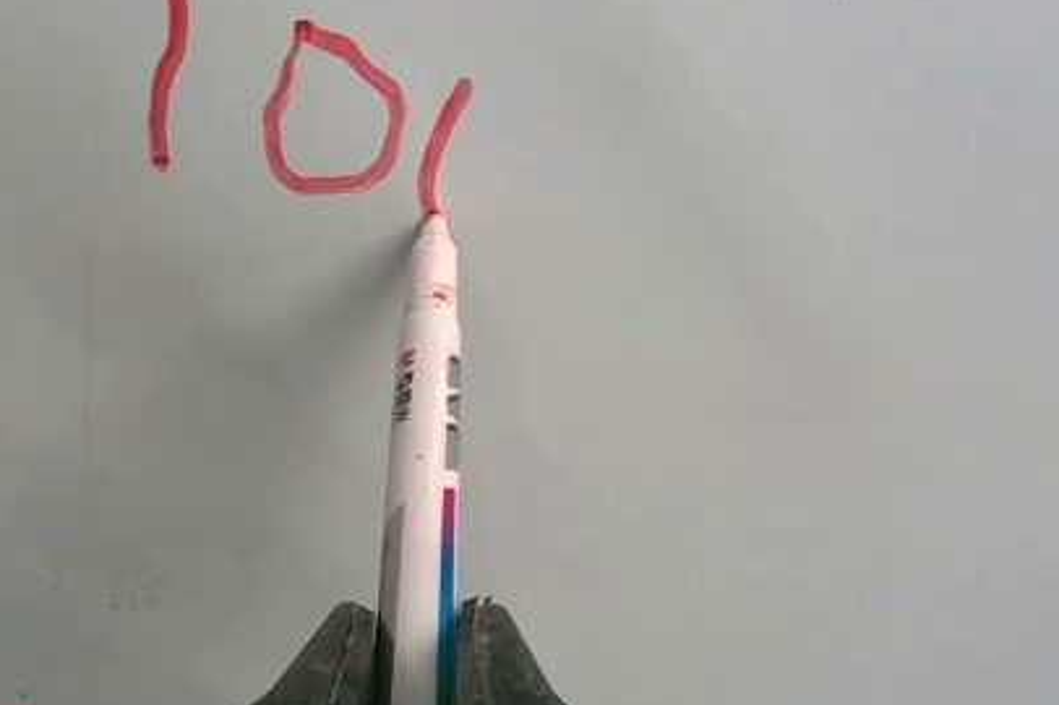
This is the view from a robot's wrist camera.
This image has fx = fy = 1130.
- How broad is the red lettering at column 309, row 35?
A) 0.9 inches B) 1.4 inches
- A) 0.9 inches
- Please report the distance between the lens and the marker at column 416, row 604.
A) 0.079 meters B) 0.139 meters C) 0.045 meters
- B) 0.139 meters
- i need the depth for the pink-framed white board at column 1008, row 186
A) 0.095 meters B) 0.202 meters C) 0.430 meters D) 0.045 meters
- B) 0.202 meters
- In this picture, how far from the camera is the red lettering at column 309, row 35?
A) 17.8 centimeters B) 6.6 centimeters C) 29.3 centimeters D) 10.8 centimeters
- A) 17.8 centimeters
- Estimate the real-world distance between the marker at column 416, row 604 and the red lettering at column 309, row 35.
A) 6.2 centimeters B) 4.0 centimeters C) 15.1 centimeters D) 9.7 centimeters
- D) 9.7 centimeters
